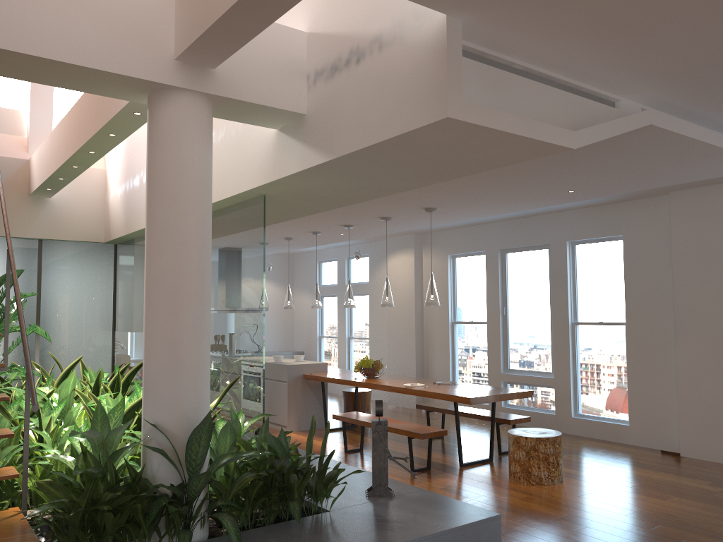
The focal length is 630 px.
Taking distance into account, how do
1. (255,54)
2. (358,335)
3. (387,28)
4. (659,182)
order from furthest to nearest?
(358,335), (659,182), (255,54), (387,28)

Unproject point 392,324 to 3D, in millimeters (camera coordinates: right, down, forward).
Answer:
(496, 873, 10114)

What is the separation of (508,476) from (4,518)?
409 centimetres

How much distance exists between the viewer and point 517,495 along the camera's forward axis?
16.4ft

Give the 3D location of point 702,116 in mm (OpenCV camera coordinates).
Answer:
(2184, -993, 4014)

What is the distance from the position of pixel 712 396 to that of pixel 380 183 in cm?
435

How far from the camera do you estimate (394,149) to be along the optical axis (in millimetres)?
3104

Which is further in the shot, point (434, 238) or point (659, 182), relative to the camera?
point (434, 238)

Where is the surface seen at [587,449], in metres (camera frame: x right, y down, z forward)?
(2.41, 1.91, 6.70)

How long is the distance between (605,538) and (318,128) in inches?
124

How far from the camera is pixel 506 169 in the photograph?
468 centimetres

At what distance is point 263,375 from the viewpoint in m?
4.14

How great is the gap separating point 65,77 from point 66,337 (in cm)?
449

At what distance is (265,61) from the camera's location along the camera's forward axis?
11.1 feet

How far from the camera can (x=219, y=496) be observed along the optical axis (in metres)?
3.11

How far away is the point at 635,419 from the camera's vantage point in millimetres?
6870

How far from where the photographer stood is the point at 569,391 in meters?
7.56

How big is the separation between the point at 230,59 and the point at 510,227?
580 cm

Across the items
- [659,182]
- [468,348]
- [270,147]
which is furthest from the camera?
[468,348]

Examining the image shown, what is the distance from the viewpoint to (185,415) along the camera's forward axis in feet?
9.92

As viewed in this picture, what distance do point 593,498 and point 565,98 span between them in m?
3.21

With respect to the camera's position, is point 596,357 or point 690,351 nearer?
point 690,351

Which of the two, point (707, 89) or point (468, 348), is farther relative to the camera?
point (468, 348)
